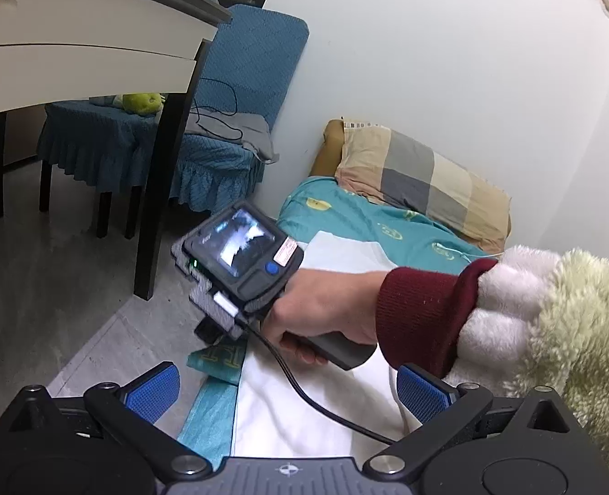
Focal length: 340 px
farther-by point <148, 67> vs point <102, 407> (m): 0.39
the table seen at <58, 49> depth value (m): 0.25
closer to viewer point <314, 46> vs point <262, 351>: point <262, 351>
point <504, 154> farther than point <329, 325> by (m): 0.97
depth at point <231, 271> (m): 0.25
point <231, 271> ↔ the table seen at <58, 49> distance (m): 0.33
